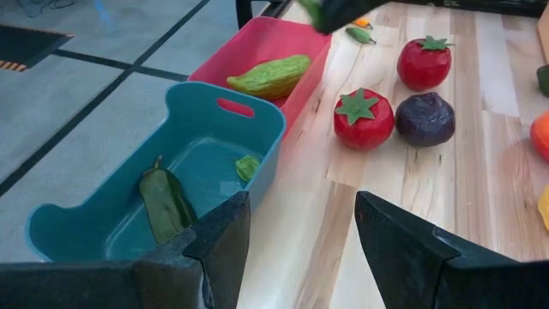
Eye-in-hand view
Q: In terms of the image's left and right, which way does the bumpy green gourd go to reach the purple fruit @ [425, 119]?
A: right
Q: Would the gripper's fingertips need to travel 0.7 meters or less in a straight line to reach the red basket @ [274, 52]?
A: yes
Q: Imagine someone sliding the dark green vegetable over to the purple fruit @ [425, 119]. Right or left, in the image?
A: right
